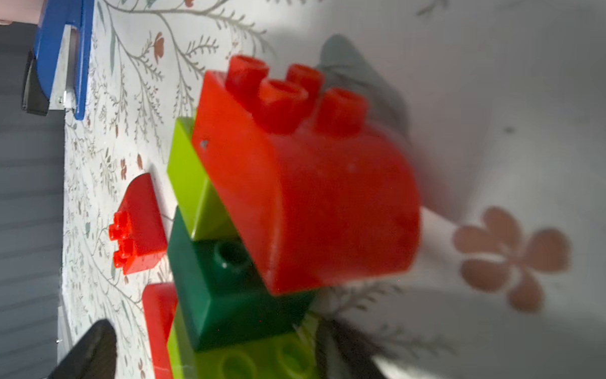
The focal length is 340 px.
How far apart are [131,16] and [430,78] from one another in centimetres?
20.8

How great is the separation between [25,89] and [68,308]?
373 millimetres

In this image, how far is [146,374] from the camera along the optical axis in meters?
0.23

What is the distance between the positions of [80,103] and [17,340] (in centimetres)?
55.6

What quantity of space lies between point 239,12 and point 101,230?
281 mm

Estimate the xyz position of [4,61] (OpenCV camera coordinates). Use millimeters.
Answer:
(-409, -163, 372)

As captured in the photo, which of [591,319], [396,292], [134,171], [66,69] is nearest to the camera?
[591,319]

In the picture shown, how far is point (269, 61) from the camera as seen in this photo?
0.11 meters

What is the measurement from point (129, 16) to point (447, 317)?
234mm

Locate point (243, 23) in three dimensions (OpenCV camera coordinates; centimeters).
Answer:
(-2.1, -5.6, 11.6)

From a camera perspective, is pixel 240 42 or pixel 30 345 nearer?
pixel 240 42

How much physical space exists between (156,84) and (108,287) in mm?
213

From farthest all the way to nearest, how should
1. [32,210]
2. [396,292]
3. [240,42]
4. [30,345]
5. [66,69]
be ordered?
[30,345] > [32,210] > [66,69] > [240,42] > [396,292]

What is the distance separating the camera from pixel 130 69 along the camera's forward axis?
0.21 meters

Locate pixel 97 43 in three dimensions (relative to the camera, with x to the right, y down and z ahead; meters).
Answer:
(-0.187, -0.125, 0.266)

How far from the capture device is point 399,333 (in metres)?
0.09

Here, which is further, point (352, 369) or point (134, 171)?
point (134, 171)

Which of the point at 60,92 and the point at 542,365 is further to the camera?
the point at 60,92

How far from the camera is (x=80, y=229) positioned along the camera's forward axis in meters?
0.39

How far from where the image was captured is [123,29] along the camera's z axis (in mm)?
215

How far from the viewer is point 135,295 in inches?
9.29

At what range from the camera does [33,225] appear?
503mm

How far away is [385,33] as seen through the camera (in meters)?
0.08
